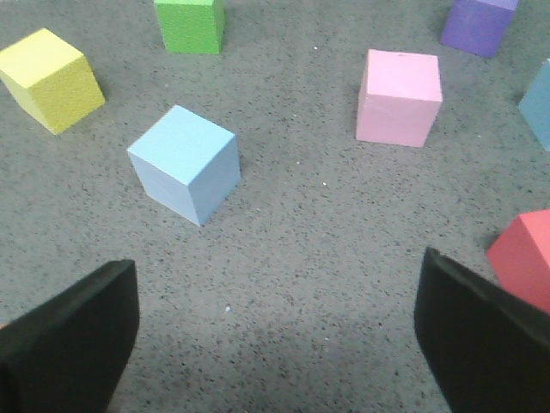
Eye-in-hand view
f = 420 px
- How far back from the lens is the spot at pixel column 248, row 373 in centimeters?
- around 28.7 centimeters
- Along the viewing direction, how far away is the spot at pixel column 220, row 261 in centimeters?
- around 33.4 centimeters
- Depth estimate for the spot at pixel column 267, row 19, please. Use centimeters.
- around 51.8 centimeters
